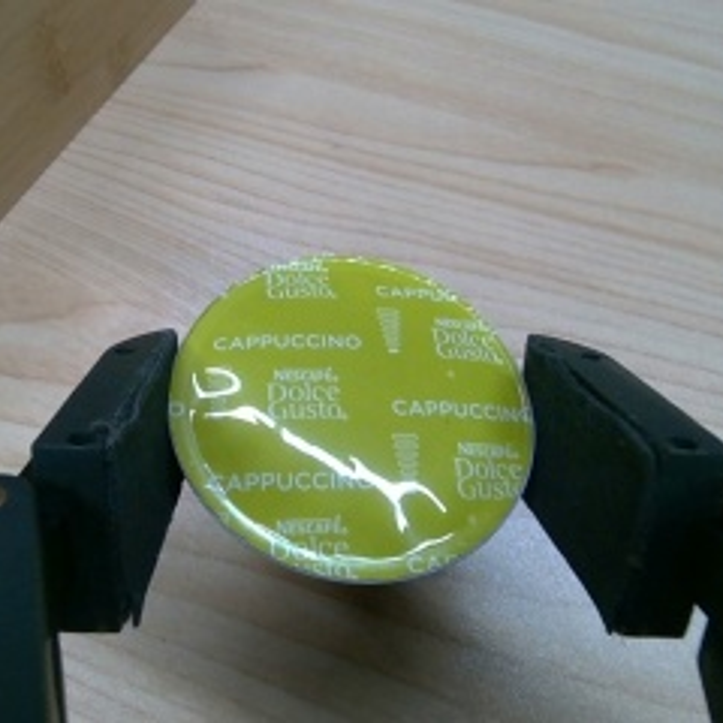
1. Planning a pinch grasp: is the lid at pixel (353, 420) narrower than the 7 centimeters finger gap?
Yes
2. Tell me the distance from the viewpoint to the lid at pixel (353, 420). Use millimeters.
About 80 millimeters
